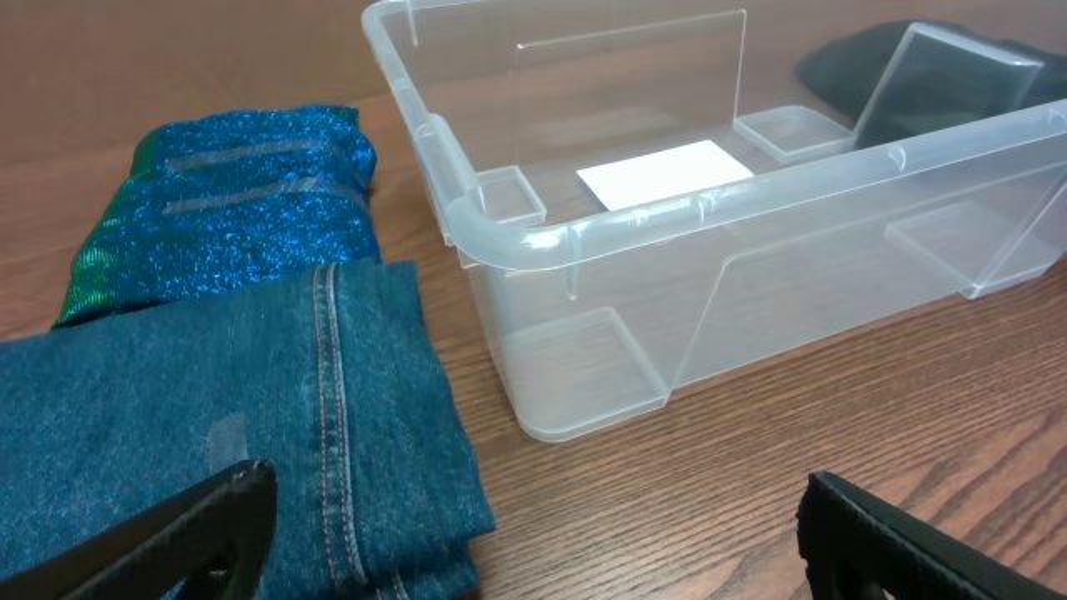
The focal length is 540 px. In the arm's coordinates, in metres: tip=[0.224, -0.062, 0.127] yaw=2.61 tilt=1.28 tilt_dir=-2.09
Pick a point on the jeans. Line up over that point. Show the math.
Jeans: at (219, 424)
Spot straight below the gripper: below the picture
Error right in the picture: about -0.123 m
Error up in the picture: about 0.071 m
Picture right, in the arm's axes = (cos(yaw), sin(yaw)) = (cos(2.61), sin(2.61)) = (-0.862, 0.507)
Picture up, in the arm's axes = (-sin(yaw), cos(yaw)) = (-0.507, -0.862)
Move = error right * picture right + error up * picture up = -0.123 * (-0.862, 0.507) + 0.071 * (-0.507, -0.862) = (0.070, -0.124) m
Goal = tip + move = (0.224, -0.062) + (0.070, -0.124) = (0.294, -0.186) m
Length of the move = sqrt(0.070^2 + (-0.124)^2) = 0.142 m
Lined up before the move (within 0.02 m)? 0.142 >= 0.02, so no
